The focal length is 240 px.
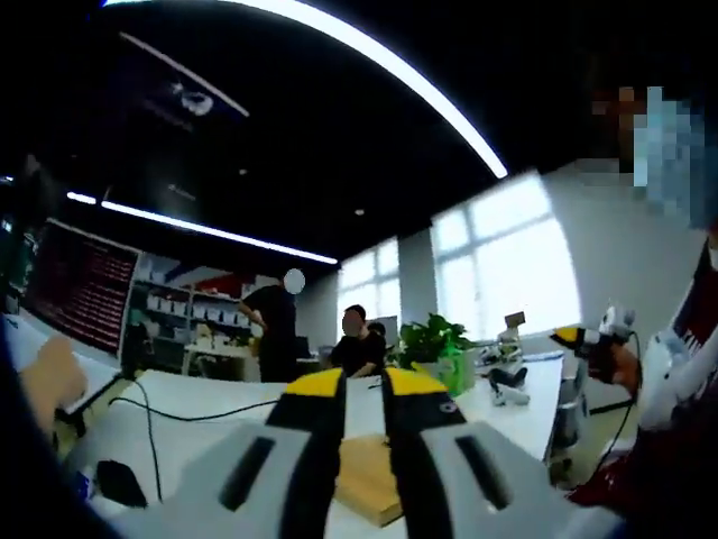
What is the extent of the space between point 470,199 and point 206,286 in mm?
5274

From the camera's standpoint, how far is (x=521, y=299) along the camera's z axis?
2.066 metres

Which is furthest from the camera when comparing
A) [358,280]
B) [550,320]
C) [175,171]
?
[358,280]

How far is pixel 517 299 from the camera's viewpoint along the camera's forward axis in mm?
2102

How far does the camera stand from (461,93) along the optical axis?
1613mm

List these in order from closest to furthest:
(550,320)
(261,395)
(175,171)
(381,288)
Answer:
1. (261,395)
2. (550,320)
3. (175,171)
4. (381,288)

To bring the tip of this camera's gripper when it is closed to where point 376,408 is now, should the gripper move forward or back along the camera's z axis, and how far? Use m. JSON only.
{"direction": "forward", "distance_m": 0.573}

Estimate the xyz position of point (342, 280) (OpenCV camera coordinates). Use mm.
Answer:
(-482, 267, 4852)

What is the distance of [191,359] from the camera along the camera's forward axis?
276.3 cm

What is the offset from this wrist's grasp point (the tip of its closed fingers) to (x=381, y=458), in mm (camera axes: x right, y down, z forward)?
(28, 257, 161)

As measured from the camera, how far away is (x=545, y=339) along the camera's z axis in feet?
5.692

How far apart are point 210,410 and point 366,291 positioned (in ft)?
12.151

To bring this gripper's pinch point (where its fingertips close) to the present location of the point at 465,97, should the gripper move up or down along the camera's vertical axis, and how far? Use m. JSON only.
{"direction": "up", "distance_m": 1.655}

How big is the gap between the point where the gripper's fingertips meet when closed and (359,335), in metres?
1.873

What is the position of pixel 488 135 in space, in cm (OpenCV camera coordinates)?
(135.2, -145.3, 203.7)

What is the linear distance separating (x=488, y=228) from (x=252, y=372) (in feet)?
11.192

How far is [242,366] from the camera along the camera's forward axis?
8.349 ft

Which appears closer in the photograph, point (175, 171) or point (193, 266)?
point (175, 171)

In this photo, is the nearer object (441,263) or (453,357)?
(453,357)

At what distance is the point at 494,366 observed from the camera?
107.5cm

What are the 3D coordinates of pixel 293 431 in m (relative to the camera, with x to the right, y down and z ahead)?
(-0.024, 0.053, 0.060)

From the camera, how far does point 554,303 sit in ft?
5.733

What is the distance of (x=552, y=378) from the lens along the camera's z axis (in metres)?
0.641

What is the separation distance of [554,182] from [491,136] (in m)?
0.894

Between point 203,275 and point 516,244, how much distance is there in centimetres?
569.5

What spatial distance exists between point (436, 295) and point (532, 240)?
1417mm

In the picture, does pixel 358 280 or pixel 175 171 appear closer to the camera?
pixel 175 171
